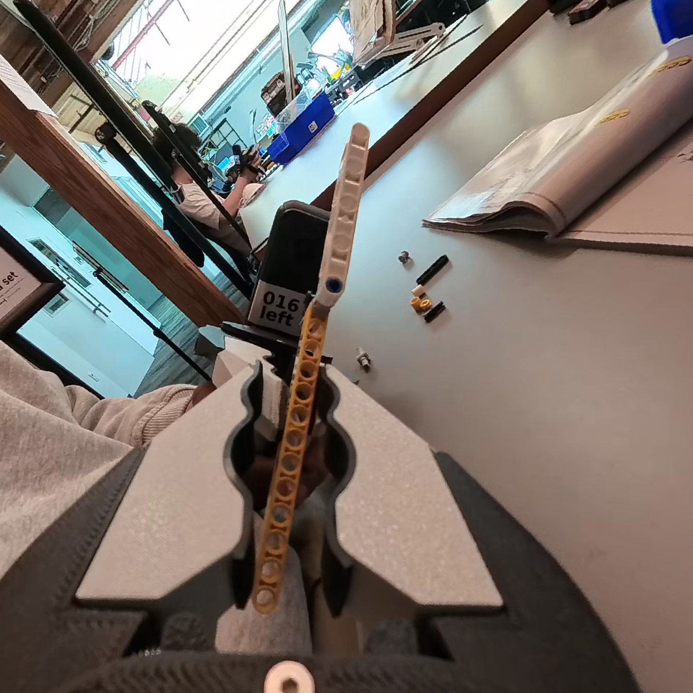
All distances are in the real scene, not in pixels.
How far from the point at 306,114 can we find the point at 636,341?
6.630ft

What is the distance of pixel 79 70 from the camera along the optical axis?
0.666 metres

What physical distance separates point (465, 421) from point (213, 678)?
0.190m

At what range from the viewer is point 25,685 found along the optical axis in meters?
0.042

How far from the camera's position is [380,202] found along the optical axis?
0.619 metres

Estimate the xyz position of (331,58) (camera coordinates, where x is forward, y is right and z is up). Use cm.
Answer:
(520.4, -26.6, 315.0)

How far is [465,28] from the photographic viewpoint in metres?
1.076

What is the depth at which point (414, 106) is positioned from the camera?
0.792m

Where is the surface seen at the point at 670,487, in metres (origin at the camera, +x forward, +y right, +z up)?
(0.144, 0.103, -0.048)

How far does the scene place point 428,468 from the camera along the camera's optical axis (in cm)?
8.9

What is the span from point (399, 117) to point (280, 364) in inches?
27.97

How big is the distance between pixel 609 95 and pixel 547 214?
14.5 centimetres

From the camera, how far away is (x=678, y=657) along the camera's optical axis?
0.110 m

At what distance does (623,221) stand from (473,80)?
24.48 inches

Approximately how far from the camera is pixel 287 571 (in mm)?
179

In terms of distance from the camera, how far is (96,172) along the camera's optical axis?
167.8cm

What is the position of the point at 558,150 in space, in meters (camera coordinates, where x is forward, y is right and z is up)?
(0.320, 0.135, 0.124)
